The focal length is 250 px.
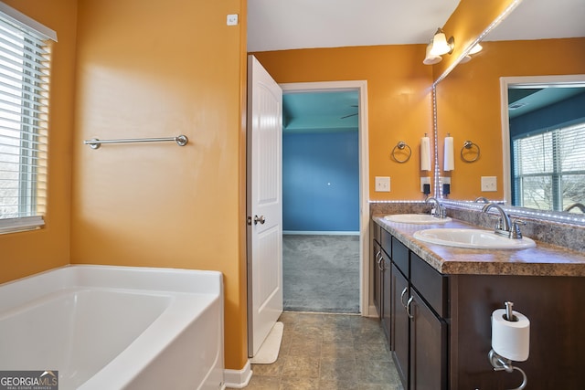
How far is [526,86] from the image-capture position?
47.0 inches

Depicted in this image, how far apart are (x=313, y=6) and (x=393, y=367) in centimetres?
250

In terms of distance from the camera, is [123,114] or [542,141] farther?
[123,114]

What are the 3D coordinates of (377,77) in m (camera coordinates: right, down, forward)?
(0.75, -1.04, 2.24)

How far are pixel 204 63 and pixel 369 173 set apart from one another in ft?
5.01

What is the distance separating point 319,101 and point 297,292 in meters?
3.22

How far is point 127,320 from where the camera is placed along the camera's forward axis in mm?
1334

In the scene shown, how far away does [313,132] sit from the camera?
618cm

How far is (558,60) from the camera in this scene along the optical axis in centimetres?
104

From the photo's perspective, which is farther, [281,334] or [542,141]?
[281,334]

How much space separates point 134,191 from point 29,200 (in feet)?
1.64

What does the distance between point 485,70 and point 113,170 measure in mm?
2304

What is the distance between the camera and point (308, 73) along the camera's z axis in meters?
2.31

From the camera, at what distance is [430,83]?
2205 millimetres

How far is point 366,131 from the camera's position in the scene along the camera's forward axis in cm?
223

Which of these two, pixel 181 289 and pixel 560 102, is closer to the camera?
pixel 560 102

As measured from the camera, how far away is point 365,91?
2.24 m

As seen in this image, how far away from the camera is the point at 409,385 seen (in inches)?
47.0

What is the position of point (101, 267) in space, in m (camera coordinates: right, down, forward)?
(-1.13, 0.43, 1.50)

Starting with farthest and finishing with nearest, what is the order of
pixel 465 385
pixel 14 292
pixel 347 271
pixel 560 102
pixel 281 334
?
pixel 347 271
pixel 281 334
pixel 14 292
pixel 560 102
pixel 465 385

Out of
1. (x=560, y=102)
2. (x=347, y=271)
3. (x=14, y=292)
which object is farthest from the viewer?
(x=347, y=271)

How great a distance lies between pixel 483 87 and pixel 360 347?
1871mm

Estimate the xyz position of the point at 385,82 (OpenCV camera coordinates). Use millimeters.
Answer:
(818, -992, 2230)
